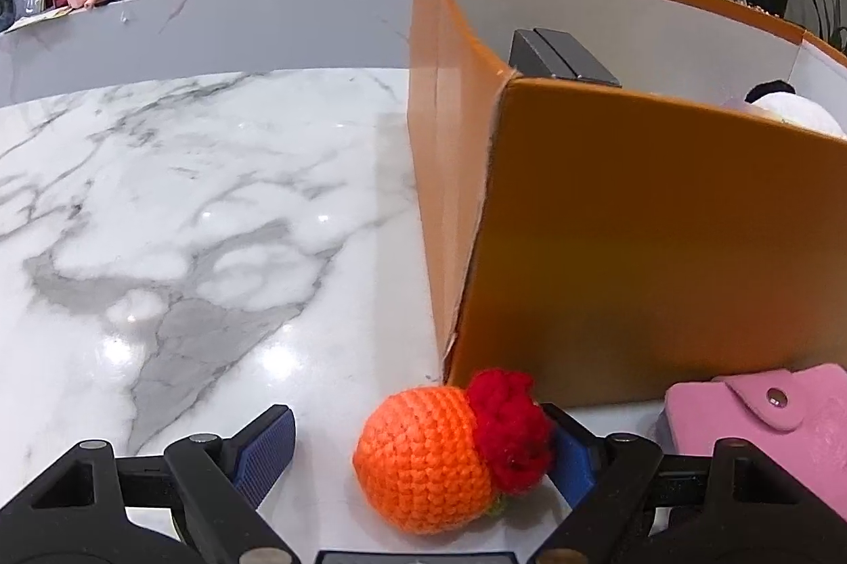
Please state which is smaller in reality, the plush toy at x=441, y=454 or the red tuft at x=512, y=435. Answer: The red tuft.
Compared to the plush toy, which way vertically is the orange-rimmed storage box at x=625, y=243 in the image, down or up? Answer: Up.
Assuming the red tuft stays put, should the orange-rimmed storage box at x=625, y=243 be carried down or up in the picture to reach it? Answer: Down.
